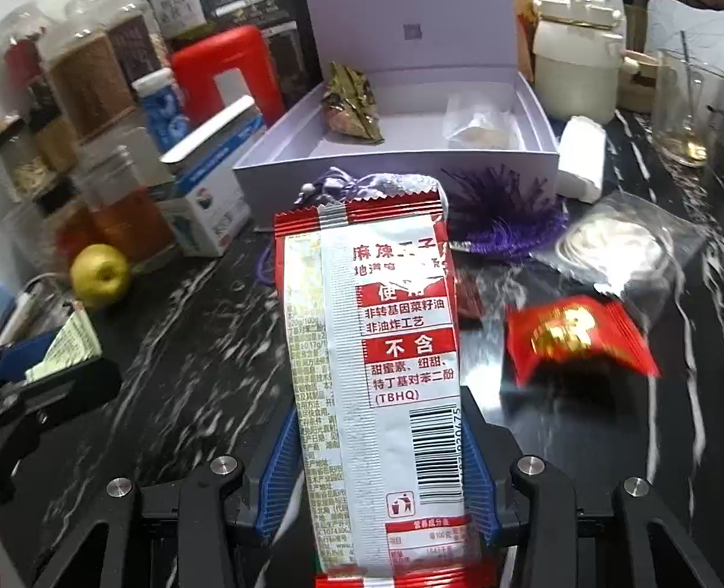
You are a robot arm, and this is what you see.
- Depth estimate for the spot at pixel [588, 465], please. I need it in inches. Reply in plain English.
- The distance from the camera to the spot at pixel [588, 465] is 4.8 inches.
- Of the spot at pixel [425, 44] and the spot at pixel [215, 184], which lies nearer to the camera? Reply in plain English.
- Checking the spot at pixel [425, 44] against the spot at pixel [215, 184], the one with less depth is the spot at pixel [215, 184].
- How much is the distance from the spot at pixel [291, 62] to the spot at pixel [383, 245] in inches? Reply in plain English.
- Between the spot at pixel [291, 62] and the spot at pixel [383, 245], the distance is 15.0 inches.
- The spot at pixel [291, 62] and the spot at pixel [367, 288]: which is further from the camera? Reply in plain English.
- Comparing the spot at pixel [291, 62] with the spot at pixel [367, 288], the object at greater depth is the spot at pixel [291, 62].
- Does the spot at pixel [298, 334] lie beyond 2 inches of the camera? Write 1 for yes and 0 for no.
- 1
